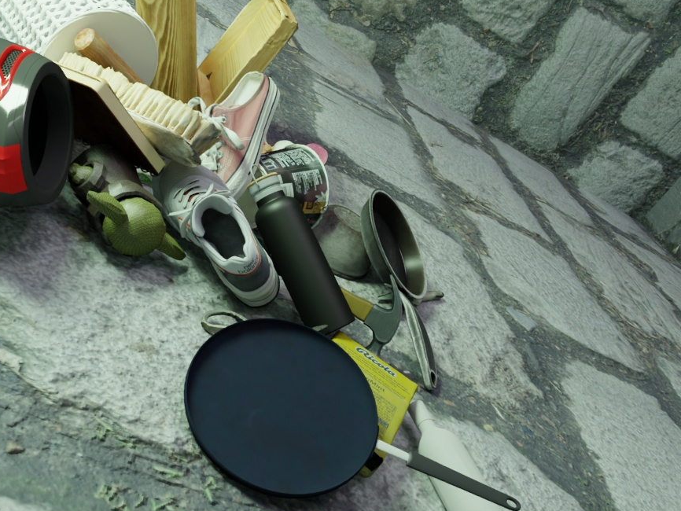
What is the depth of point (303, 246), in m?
0.875
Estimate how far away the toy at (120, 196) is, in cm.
85.7
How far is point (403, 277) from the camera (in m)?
1.065
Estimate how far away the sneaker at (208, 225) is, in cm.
88.0
